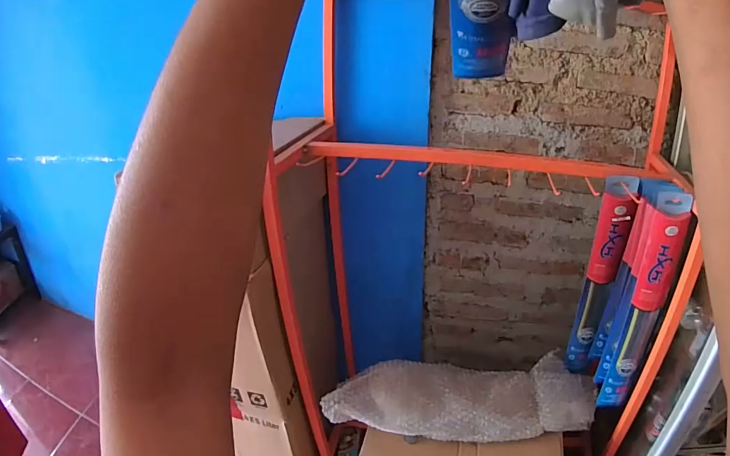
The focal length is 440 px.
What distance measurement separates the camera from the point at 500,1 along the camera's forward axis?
35.0cm

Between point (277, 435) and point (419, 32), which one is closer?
point (419, 32)

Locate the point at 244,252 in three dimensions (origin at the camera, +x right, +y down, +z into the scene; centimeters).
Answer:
(-6.1, 1.2, 21.1)

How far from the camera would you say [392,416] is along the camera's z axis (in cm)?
79.0

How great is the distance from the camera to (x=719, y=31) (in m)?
0.140

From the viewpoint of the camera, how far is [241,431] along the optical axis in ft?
3.022

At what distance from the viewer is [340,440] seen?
3.645ft

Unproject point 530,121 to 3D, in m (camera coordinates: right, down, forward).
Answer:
(0.327, -0.216, 0.806)

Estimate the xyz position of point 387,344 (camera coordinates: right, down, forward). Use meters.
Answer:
(0.054, 0.315, 1.143)

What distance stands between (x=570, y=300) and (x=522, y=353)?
0.704 feet

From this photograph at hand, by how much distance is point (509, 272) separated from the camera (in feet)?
3.196

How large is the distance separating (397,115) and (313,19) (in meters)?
0.266

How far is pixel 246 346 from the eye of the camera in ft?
2.425

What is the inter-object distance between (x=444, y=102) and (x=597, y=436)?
98.0 centimetres

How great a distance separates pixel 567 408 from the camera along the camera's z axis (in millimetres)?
760

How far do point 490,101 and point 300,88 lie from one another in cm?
40.0

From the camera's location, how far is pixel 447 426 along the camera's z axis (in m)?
0.760

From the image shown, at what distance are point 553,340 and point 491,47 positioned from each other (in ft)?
2.801

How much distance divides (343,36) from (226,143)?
2.460 ft
